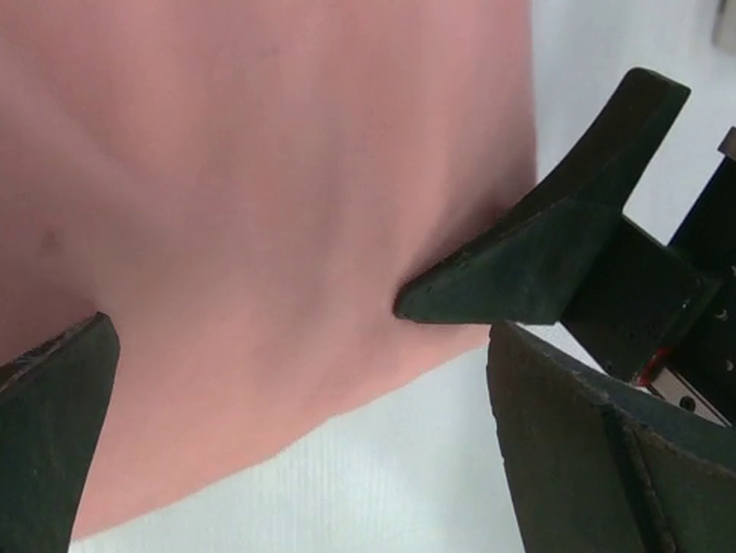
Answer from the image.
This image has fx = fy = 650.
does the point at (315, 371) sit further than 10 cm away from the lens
Yes.
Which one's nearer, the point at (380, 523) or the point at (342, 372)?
point at (342, 372)
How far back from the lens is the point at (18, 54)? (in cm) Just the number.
12.5
